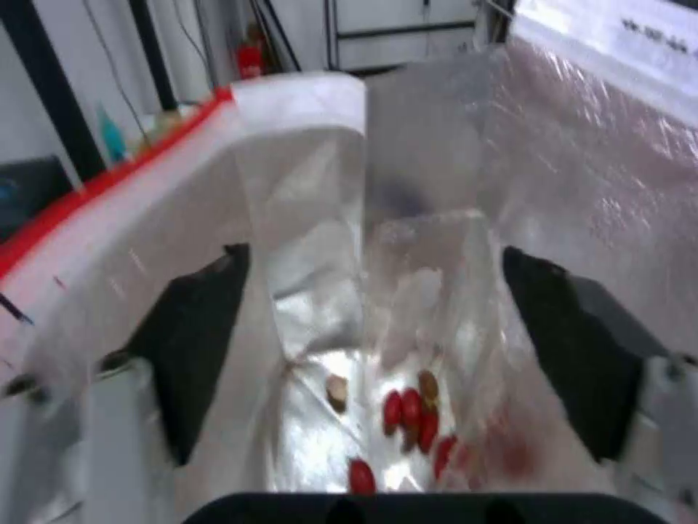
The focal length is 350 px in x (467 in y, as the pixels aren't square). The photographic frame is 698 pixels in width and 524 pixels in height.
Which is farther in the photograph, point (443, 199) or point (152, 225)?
point (443, 199)

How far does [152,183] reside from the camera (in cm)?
20.4

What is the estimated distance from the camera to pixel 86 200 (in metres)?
0.18

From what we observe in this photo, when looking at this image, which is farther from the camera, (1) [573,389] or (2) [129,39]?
(2) [129,39]

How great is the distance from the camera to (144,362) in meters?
0.08

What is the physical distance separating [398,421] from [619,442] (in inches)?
11.90

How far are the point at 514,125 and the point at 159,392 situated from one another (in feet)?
0.91

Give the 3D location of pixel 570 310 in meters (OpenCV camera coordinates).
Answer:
(0.060, 0.009, 0.099)

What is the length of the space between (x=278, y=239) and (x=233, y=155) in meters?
0.08

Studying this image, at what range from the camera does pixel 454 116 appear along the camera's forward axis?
271 mm

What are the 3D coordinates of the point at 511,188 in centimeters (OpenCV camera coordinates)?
(13.2, -4.8, 29.6)

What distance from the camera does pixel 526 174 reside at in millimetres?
286

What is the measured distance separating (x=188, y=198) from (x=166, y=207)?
14mm

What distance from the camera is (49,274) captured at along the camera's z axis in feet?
0.55

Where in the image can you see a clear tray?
(422,350)

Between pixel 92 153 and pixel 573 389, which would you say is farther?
pixel 92 153

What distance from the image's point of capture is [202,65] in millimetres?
1619

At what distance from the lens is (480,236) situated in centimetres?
31.7
